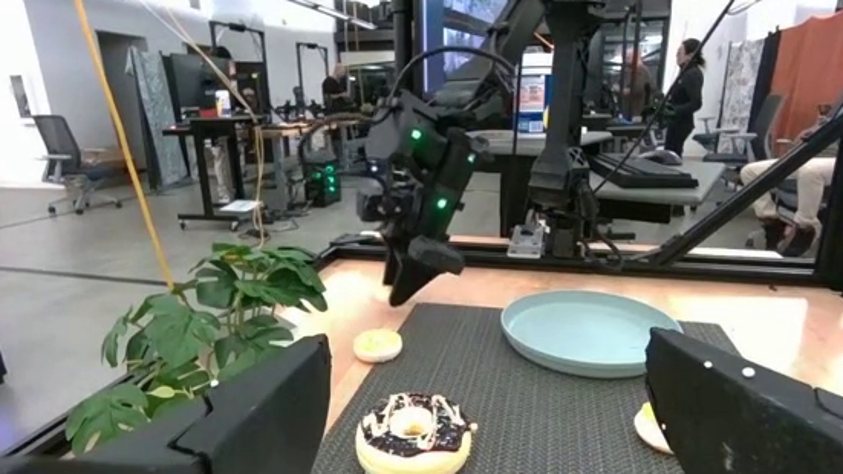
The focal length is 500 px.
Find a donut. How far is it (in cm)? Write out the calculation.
Location: (415, 430)
Endpoints: (355, 441), (471, 441)
Apparent size = 471 - 355 = 116 px
Actual size: about 8.2 cm
Distance from the camera = focal length * actual size / apparent size = 500 * 8.2 / 116 = 35.3 cm
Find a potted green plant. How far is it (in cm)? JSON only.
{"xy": [205, 329], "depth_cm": 36.2}
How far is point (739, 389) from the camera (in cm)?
7.6
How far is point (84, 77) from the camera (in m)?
5.132
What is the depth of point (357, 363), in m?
0.499
